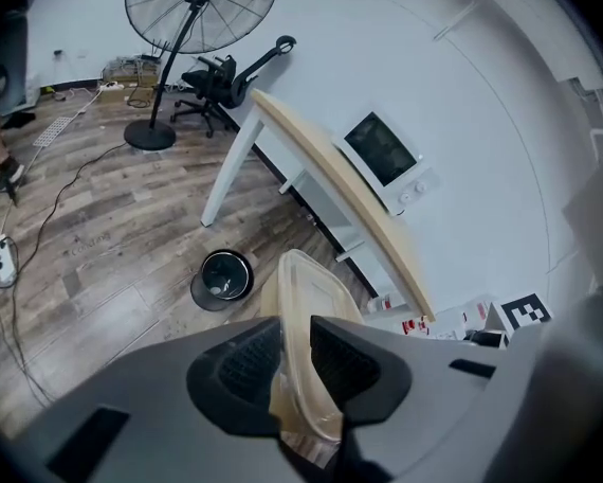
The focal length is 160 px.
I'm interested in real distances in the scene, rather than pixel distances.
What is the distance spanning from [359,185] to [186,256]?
0.880 metres

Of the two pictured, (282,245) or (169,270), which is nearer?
(169,270)

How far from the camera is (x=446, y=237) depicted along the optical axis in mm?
1232

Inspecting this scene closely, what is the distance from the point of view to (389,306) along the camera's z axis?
5.040 ft

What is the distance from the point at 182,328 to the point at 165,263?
1.077ft

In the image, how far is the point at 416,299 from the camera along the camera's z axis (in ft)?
1.608

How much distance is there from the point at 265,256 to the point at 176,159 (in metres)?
1.004

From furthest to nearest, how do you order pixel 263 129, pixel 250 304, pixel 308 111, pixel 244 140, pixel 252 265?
pixel 263 129 > pixel 308 111 > pixel 252 265 > pixel 250 304 > pixel 244 140

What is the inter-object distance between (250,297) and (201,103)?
2006mm

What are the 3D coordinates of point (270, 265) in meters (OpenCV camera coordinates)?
(-0.217, 0.166, 1.100)

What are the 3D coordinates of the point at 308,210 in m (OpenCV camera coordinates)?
(0.075, -0.341, 1.728)

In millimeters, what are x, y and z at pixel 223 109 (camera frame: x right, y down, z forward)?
(-987, -1684, 1581)

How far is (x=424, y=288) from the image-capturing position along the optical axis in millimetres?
546

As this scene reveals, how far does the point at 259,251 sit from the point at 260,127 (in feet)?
2.575

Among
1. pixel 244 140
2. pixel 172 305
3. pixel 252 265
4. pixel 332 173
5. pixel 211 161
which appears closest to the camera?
pixel 332 173

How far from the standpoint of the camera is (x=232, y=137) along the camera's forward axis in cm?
154.7

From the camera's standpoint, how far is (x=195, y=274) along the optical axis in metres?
0.737

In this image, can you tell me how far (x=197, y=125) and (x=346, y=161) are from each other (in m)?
1.640

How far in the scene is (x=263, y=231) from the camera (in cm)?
121.3

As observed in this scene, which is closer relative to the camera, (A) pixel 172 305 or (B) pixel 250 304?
(A) pixel 172 305

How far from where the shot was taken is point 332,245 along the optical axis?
5.886 ft

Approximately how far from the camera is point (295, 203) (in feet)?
5.613

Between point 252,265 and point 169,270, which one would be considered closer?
point 169,270
